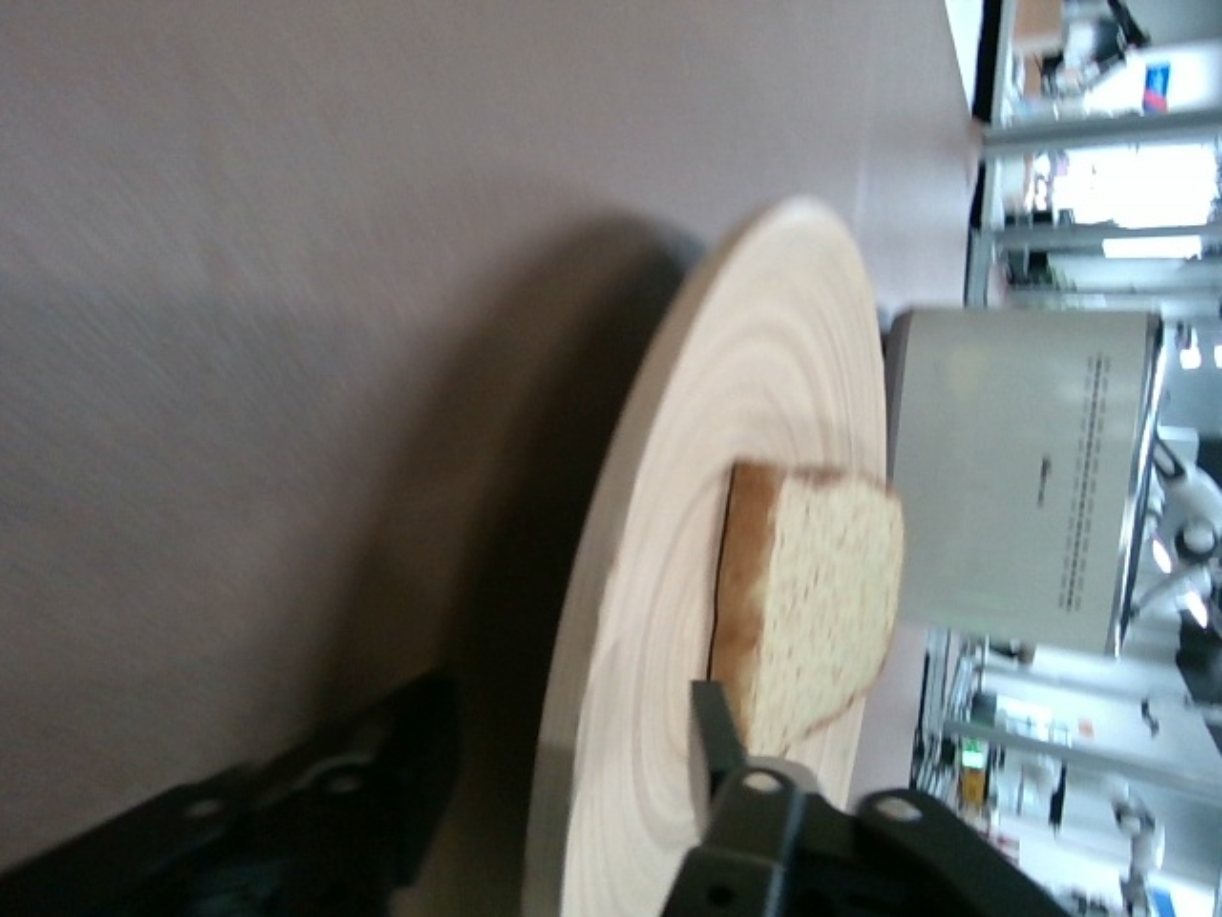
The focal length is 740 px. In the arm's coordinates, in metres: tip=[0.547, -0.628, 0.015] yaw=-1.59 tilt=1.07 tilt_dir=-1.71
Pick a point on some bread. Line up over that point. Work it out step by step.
Bread: at (812, 539)
Spot straight below the gripper: (506, 727)
Error right in the image ≈ 0.150 m
Error up in the image ≈ 0.010 m
Image right, in the arm's axes = (cos(yaw), sin(yaw)) = (cos(-1.59), sin(-1.59)) = (-0.019, -1.000)
Image up, in the arm's axes = (-sin(yaw), cos(yaw)) = (1.000, -0.019)
Move = error right · image right + error up · image up = 0.150 · (-0.019, -1.000) + 0.010 · (1.000, -0.019) = (0.007, -0.150) m
Target = tip + move = (0.547, -0.628) + (0.007, -0.150) = (0.554, -0.778) m
Length of the move = √(0.007² + (-0.150)²) = 0.150 m
Lined up already (within 0.02 m)? 0.150 ≥ 0.02, so no
